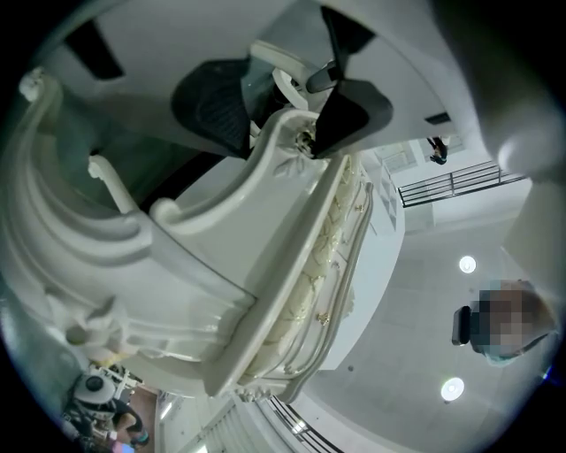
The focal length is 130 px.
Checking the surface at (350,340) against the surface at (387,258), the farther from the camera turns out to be the surface at (387,258).
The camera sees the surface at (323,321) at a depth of 29.1 centimeters.
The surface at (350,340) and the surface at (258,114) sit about 216.5 centimeters from each other.
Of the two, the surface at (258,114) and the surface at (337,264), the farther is the surface at (258,114).
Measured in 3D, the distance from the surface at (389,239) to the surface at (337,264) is 220.2 centimeters.
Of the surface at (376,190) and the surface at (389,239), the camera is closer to the surface at (376,190).
